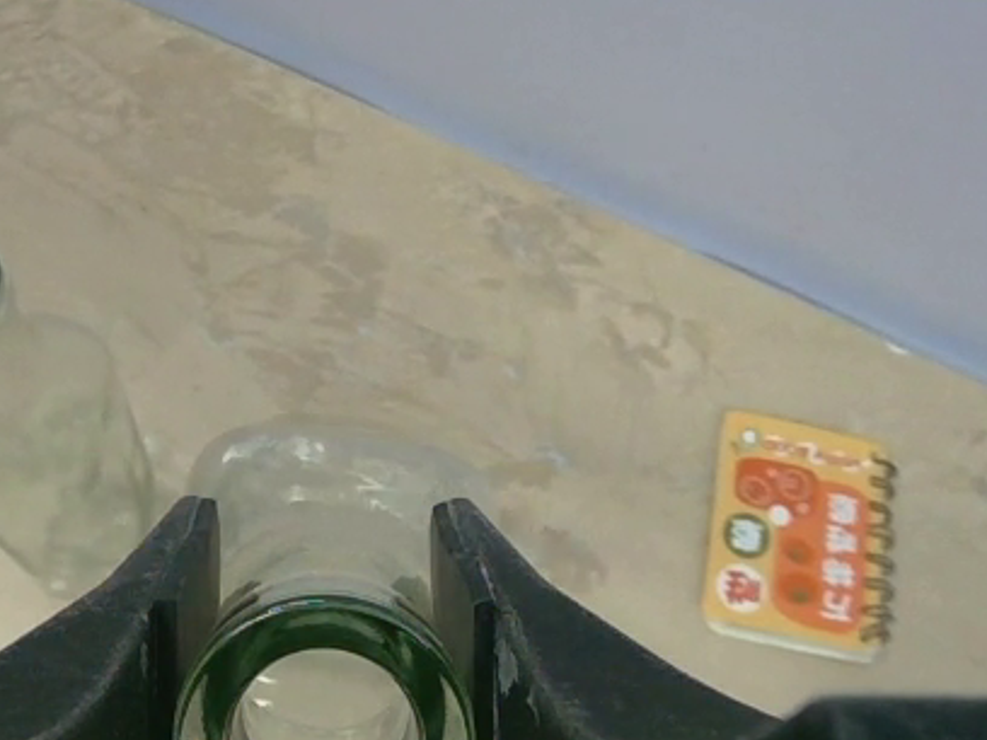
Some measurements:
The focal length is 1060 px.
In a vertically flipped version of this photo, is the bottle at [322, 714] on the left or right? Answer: left
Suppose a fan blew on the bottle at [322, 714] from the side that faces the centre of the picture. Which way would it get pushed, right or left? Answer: left
